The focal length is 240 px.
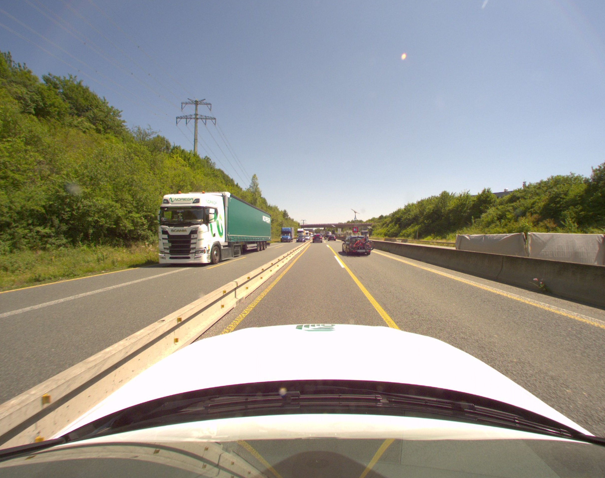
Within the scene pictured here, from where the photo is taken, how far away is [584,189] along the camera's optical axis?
2967 centimetres

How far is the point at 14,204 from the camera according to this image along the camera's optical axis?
10.7 metres

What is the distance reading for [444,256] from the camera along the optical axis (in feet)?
37.5

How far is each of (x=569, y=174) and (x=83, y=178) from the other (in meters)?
58.7

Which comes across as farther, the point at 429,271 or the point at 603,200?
the point at 603,200

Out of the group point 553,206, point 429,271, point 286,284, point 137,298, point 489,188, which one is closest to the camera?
point 137,298

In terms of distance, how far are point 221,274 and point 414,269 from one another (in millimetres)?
7957

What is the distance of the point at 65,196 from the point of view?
12246 millimetres

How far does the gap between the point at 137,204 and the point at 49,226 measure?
220 inches

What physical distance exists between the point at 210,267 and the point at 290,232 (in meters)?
40.0

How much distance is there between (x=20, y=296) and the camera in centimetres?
668

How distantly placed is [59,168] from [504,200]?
204 feet

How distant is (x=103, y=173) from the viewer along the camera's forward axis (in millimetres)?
14008

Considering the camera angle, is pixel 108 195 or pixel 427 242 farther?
pixel 427 242

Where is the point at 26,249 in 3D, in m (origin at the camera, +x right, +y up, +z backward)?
(-12.17, -0.45, -11.27)

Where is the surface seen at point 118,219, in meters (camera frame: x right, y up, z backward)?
(-11.52, 1.22, -15.71)

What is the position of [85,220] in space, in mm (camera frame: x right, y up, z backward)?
(-11452, 989, -13326)

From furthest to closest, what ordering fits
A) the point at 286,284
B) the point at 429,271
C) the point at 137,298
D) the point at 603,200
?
the point at 603,200, the point at 429,271, the point at 286,284, the point at 137,298

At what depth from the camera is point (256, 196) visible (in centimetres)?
6327

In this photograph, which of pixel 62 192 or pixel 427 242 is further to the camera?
pixel 427 242

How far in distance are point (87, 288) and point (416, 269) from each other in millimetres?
11464

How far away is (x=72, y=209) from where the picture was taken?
41.9 ft

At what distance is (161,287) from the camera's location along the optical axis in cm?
748
